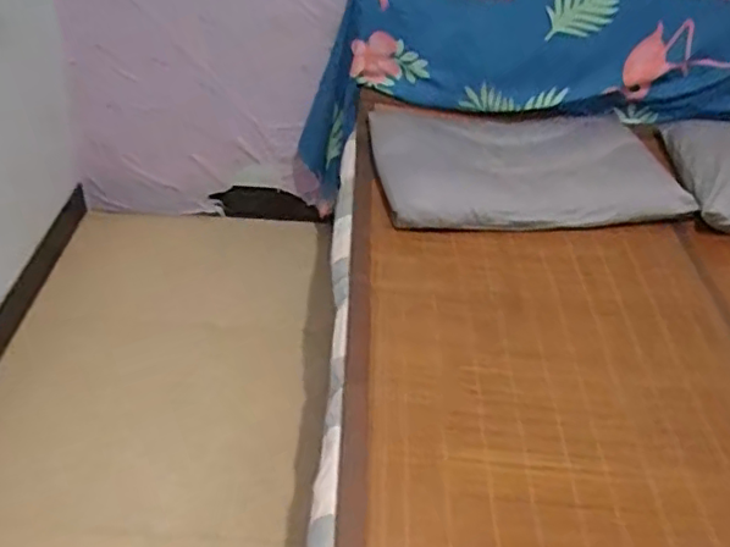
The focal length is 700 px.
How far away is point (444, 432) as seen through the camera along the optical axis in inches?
44.61

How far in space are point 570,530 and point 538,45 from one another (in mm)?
1237

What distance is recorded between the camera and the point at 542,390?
125.5cm

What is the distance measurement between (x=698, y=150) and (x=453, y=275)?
0.81m

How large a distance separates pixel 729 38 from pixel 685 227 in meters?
0.55

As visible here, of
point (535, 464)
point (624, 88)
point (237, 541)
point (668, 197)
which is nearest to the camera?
point (535, 464)

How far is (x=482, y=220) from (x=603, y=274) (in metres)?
0.29

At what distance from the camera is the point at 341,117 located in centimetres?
193.6

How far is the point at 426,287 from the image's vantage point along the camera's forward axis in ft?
4.72

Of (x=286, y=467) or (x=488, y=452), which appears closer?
(x=488, y=452)

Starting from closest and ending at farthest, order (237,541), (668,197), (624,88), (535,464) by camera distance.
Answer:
(535,464) → (237,541) → (668,197) → (624,88)

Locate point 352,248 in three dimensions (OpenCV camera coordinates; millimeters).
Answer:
(-27, -53, 1479)

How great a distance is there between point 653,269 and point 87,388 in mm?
1422

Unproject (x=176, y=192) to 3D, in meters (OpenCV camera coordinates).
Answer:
(-0.632, -0.272, 2.349)

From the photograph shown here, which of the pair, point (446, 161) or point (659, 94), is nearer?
point (446, 161)

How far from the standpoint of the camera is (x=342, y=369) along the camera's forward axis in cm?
118.4

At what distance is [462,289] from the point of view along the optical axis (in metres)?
1.46

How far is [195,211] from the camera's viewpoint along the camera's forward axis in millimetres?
2368

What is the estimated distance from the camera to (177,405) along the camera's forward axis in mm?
1766

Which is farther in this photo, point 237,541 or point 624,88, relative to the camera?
point 624,88

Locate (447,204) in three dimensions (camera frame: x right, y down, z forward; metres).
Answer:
(0.188, -0.157, 1.599)

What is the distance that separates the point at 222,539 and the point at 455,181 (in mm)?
922

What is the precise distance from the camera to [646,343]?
1364mm
